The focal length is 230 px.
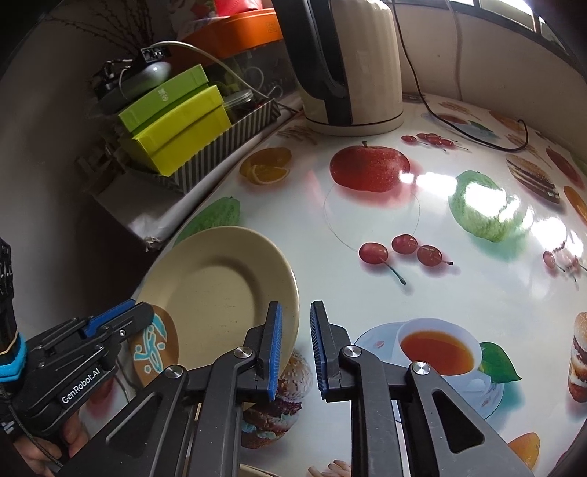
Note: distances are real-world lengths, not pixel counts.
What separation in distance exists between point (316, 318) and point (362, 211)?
0.109 m

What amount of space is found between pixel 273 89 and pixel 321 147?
26.4cm

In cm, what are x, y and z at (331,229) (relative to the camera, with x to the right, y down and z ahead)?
(3.0, -1.5, 17.4)

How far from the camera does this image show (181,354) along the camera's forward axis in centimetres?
13.8

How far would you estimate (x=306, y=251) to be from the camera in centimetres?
16.9

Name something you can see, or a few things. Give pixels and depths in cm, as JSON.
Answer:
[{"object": "fruit-printed table", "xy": [422, 294], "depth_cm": 12.7}]

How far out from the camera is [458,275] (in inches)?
4.89

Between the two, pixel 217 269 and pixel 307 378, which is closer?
pixel 307 378

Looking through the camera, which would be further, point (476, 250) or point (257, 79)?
point (257, 79)

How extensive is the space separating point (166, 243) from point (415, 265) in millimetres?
285

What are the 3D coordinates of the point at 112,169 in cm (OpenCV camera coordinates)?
(-54.8, -24.4, 49.1)

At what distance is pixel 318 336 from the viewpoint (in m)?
0.089

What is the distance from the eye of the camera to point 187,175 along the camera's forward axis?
0.264 metres

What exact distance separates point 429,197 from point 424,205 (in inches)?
0.47

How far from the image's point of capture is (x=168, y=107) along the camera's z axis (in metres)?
0.251

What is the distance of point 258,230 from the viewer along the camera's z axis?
19.5 centimetres

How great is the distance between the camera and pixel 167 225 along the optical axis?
258 millimetres

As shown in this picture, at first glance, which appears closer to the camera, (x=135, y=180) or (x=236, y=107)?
(x=236, y=107)
